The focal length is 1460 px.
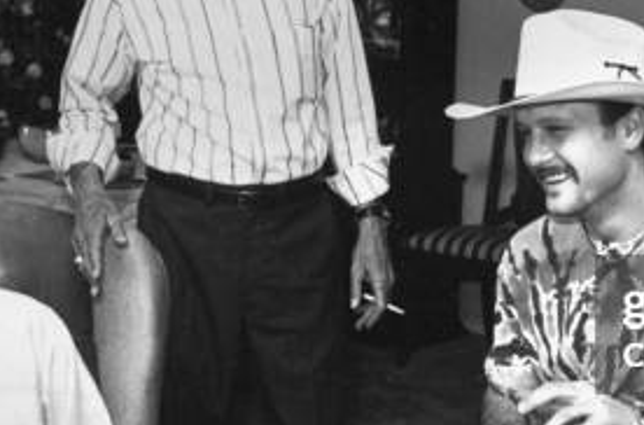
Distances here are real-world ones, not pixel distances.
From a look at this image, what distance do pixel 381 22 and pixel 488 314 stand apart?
1.30 metres

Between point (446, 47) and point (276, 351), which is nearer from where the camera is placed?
point (276, 351)

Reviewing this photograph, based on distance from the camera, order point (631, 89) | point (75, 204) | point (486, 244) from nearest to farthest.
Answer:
point (631, 89), point (75, 204), point (486, 244)

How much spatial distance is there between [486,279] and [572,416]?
11.0 feet

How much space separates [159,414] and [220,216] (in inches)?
14.1

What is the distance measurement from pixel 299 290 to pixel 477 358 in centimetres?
313

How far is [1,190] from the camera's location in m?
4.15

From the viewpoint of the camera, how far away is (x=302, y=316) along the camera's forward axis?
263cm

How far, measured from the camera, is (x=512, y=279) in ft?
6.99

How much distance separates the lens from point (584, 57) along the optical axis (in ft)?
6.57

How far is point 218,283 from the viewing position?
2.59 meters

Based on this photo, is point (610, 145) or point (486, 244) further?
point (486, 244)

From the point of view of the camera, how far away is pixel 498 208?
5882 millimetres

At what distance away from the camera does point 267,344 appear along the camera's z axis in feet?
8.65

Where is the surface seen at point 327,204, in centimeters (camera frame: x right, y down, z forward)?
(1, -2, 268)

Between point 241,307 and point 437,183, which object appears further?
point 437,183

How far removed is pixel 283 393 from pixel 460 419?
2.23 m

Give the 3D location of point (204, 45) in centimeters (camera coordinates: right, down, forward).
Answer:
(-21, -29, 260)

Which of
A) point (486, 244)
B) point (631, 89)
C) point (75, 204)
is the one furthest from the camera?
point (486, 244)

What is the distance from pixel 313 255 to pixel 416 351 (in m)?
3.17

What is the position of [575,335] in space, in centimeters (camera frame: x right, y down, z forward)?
(36, 18, 207)

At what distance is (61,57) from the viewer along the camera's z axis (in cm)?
488

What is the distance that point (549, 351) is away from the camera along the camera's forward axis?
6.85ft
